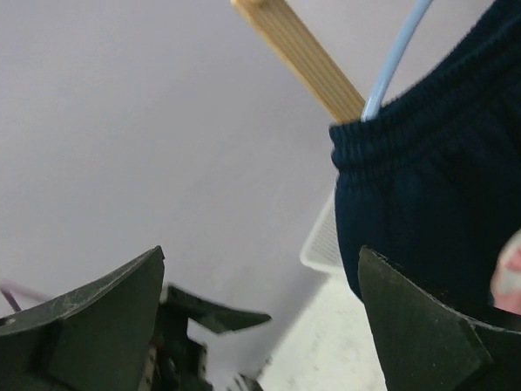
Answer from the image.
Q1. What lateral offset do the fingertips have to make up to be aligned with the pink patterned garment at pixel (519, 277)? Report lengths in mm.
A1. Right: 129mm.

